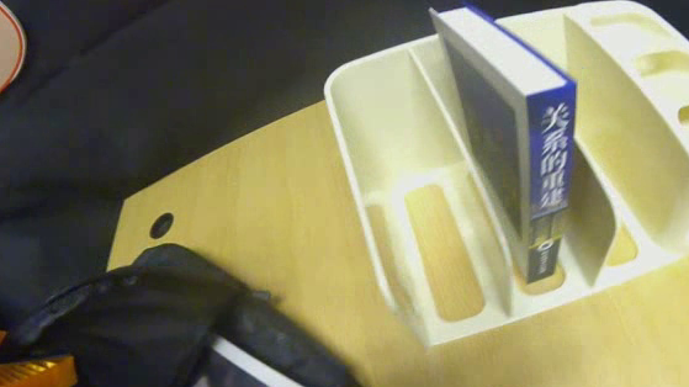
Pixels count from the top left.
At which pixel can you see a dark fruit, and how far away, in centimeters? no dark fruit in this image
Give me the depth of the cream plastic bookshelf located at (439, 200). about 41.8 cm
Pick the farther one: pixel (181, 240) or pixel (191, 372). pixel (181, 240)
